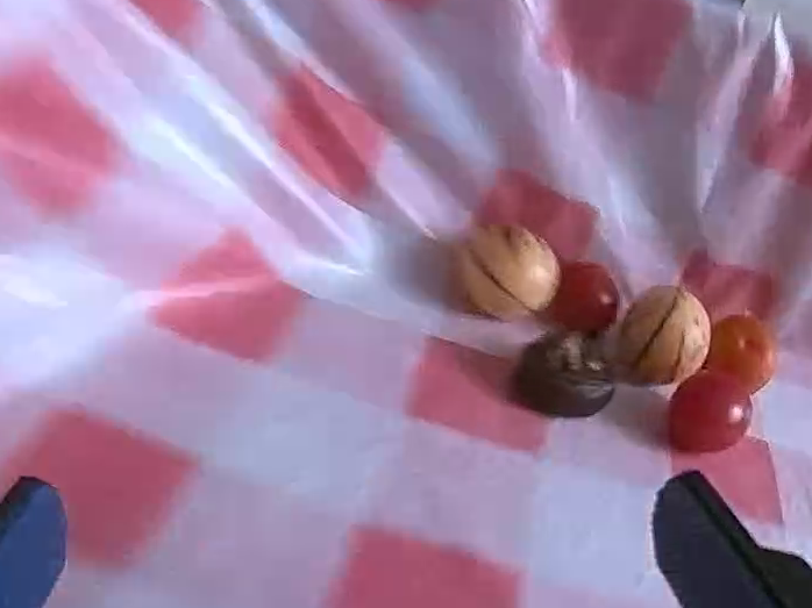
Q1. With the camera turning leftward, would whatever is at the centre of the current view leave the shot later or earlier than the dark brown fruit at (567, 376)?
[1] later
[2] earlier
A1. 1

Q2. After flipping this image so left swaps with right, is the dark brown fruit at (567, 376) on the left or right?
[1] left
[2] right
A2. 1

